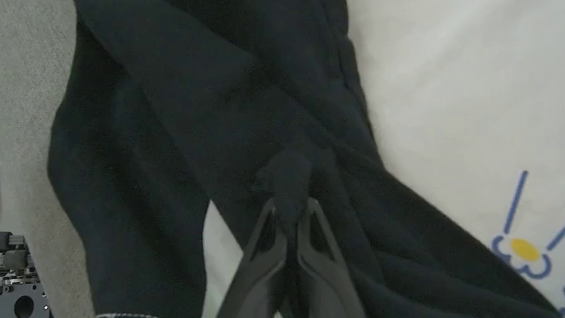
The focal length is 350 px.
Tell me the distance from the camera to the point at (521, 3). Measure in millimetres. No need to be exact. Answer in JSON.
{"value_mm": 123}
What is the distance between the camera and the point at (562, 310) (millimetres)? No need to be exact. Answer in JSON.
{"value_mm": 97}
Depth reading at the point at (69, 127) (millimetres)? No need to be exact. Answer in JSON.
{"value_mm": 160}
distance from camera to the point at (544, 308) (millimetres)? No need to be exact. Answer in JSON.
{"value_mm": 98}
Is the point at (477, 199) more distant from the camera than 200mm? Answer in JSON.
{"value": false}
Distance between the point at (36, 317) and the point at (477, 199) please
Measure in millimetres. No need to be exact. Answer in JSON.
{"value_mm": 506}
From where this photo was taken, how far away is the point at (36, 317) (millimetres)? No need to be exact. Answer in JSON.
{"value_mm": 421}
